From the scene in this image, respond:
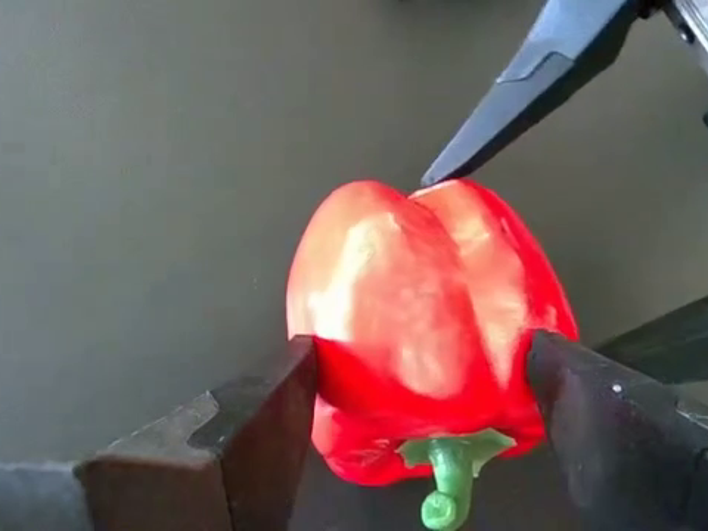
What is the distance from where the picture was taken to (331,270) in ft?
0.343

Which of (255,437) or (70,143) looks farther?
(70,143)

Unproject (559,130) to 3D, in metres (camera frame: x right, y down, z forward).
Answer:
(0.089, -0.058, 0.201)

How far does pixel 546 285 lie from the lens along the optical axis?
0.106 m

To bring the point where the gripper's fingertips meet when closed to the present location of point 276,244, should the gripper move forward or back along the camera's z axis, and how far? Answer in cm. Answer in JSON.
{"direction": "forward", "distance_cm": 6.4}

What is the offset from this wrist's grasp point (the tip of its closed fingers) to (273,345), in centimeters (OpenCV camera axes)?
(-4.3, 0.6, 5.0)

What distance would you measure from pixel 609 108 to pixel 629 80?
0.075 ft

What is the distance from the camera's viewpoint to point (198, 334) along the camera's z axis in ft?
0.520

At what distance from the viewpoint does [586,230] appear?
0.596 ft

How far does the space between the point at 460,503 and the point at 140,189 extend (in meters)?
0.149

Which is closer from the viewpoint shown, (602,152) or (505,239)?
(505,239)

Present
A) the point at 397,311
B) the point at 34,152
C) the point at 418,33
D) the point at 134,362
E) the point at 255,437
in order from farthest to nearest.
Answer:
the point at 418,33
the point at 34,152
the point at 134,362
the point at 397,311
the point at 255,437

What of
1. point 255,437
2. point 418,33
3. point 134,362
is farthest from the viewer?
point 418,33

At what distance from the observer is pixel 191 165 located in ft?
0.602

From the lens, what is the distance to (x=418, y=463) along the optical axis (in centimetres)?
11.6

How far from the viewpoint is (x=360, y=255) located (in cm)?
10.1

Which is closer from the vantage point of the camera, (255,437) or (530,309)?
(255,437)

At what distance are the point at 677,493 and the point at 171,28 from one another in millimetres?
234

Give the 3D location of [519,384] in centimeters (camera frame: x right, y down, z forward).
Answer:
(3.5, 2.5, 9.9)

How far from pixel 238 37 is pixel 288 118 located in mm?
49

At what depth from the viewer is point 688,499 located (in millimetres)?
56

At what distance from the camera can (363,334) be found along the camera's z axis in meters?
0.098

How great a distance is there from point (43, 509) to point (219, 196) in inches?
5.95

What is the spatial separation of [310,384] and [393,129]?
0.131 metres

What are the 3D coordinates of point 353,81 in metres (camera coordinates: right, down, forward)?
(0.000, -0.078, 0.204)

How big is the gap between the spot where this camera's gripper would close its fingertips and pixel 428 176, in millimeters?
48

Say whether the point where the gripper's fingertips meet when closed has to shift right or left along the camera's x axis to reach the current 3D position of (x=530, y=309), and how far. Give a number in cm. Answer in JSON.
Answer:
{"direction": "right", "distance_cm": 2.1}
